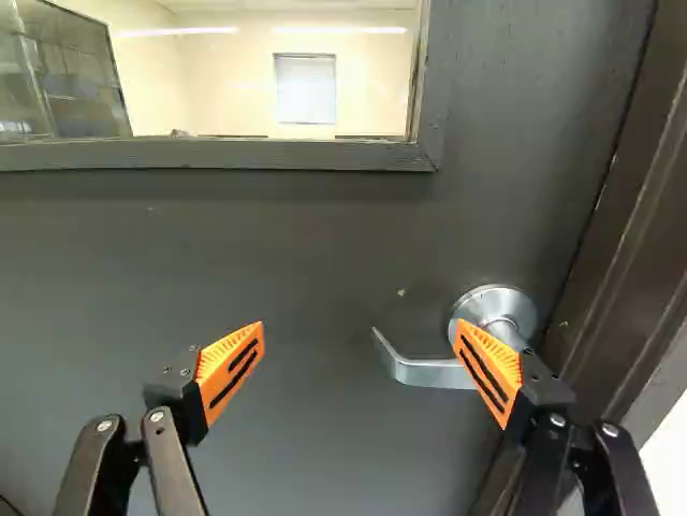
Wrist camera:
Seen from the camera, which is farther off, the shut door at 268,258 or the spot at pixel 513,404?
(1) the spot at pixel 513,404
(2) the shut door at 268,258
2
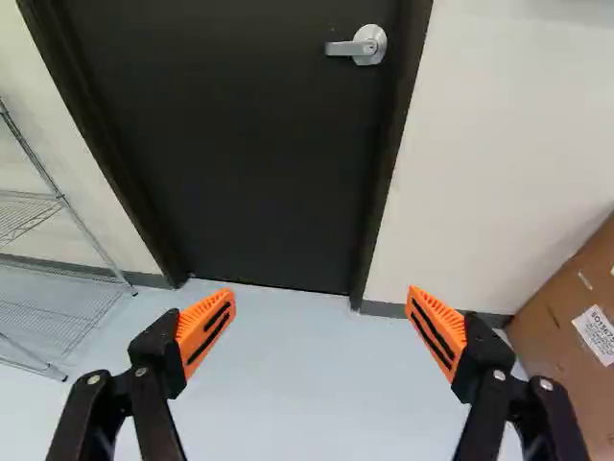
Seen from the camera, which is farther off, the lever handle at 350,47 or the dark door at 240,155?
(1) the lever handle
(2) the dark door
2
